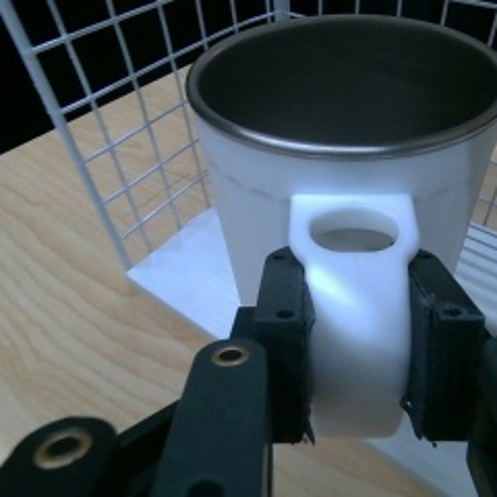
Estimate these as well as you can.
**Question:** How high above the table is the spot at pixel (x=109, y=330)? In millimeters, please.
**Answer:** approximately 0 mm

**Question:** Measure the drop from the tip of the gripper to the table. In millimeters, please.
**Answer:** approximately 122 mm

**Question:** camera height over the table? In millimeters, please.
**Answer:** approximately 208 mm

